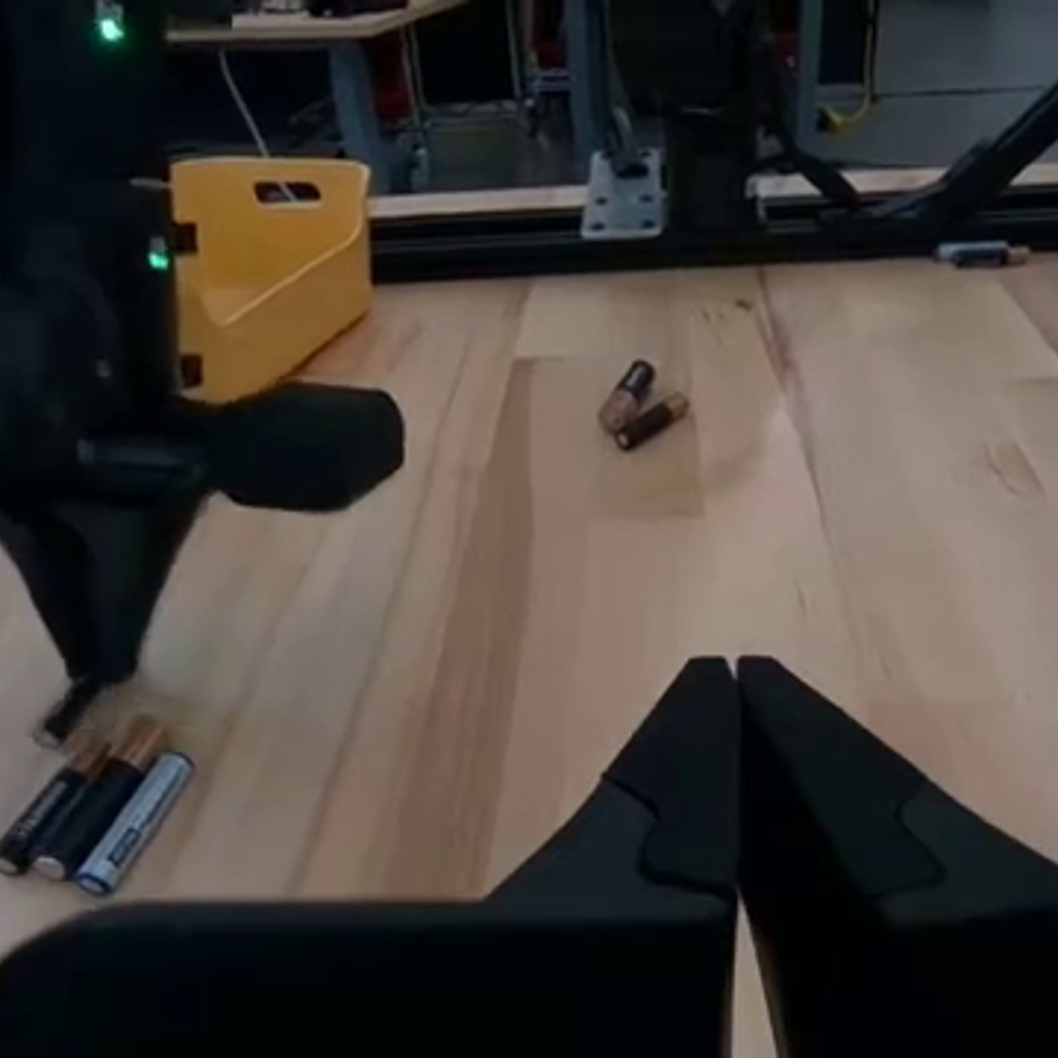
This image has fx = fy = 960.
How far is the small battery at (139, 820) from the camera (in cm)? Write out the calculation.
True size ≈ 4.4 cm
Edges: (88, 893), (185, 756)
Size in the image = √((185 - 88)² + (893 - 756)²) = 168 px
Distance = focal length × true size / size in the image = 960 × 4.4 / 168 = 25.1 cm
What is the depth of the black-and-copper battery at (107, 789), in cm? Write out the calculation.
True size ≈ 5.3 cm
Edges: (46, 875), (158, 720)
Size in the image = √((158 - 46)² + (875 - 720)²) = 191 px
Distance = focal length × true size / size in the image = 960 × 5.3 / 191 = 26.6 cm
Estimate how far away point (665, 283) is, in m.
0.574
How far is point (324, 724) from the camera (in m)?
0.300
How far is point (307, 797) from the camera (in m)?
0.276
